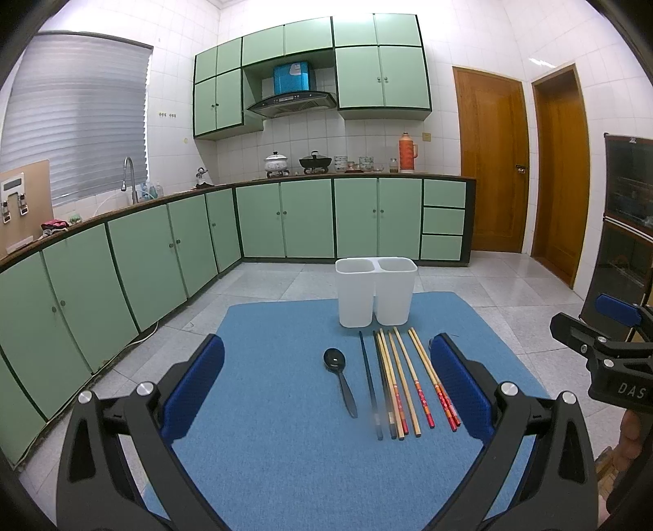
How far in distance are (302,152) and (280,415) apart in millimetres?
2532

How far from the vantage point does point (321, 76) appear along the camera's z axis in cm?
203.9

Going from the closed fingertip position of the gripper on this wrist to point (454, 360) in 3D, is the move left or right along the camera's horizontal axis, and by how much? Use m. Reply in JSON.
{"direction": "right", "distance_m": 0.048}

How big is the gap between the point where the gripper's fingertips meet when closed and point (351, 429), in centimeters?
22.0

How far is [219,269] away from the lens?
197.9 cm

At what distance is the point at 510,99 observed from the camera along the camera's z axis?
167.3 centimetres

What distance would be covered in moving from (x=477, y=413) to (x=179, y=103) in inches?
111.66

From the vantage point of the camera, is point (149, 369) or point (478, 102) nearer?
point (149, 369)

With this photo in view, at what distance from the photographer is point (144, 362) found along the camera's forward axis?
1.00 meters

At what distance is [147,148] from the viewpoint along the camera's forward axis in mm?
1539

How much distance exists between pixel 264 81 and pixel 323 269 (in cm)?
216.1

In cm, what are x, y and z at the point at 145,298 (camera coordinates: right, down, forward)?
(-108.0, 17.8, 119.5)

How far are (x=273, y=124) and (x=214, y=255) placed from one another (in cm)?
153.9

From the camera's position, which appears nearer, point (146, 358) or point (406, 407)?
point (406, 407)

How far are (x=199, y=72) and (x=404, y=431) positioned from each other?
3.10 metres

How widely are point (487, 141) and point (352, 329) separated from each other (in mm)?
2588

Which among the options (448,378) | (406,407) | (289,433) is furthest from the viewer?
(406,407)

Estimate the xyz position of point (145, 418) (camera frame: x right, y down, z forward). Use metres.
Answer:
(-0.053, 0.044, 0.048)

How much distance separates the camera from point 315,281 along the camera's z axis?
1.89 meters

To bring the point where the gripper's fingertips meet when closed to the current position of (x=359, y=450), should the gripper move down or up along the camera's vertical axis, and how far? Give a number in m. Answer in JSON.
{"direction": "down", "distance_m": 0.181}

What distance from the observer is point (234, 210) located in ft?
7.17

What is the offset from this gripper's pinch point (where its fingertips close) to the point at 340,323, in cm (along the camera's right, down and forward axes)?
(2.6, 7.6, 36.8)

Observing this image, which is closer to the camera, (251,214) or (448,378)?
(448,378)

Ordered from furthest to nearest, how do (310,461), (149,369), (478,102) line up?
1. (478,102)
2. (149,369)
3. (310,461)

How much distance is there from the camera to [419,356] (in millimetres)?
388

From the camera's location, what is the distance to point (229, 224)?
212.5 centimetres

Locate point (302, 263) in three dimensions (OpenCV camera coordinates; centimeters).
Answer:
(-23.3, -4.6, 226.3)
